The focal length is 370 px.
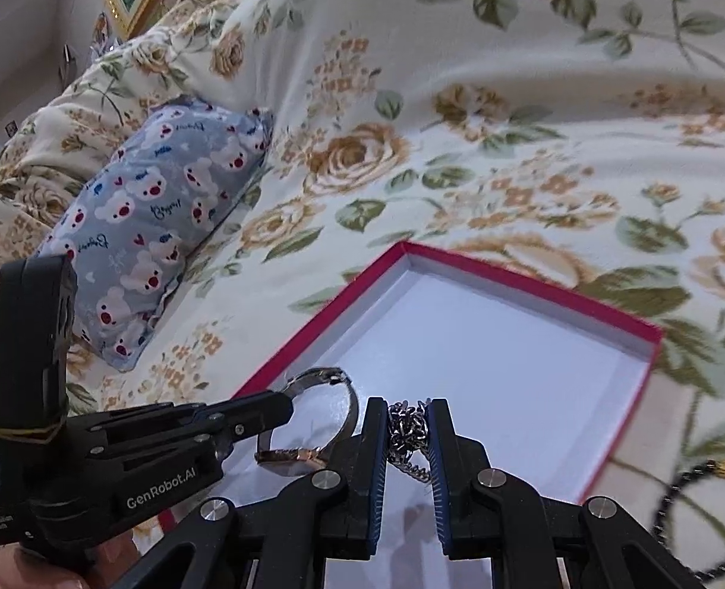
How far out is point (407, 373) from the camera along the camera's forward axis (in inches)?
9.38

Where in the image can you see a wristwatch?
(330, 381)

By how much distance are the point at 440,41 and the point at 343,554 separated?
20.74 inches

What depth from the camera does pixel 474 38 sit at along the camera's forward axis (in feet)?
1.221

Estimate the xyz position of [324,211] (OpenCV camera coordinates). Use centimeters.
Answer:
(-5.5, -11.7, 50.6)

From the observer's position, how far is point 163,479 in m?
0.102

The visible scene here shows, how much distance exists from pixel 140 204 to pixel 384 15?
483mm

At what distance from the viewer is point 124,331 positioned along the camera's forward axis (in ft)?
1.644

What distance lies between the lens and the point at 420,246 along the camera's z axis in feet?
0.950

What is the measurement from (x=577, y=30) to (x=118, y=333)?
77.5 cm

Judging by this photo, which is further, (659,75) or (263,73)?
(263,73)

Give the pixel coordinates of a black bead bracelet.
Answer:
[704,517]

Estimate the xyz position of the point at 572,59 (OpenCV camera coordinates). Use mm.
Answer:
(241, -290, 319)

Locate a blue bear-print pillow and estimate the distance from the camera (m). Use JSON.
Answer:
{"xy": [157, 221], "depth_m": 0.545}

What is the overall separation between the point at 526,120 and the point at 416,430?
43.3 cm

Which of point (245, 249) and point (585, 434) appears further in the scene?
point (245, 249)

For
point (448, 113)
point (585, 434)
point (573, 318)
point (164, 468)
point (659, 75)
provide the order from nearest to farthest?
point (164, 468) → point (585, 434) → point (573, 318) → point (659, 75) → point (448, 113)

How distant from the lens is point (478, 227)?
334 millimetres

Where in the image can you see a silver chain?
[408,434]

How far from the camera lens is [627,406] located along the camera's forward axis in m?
0.154

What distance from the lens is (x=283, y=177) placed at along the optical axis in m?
0.618
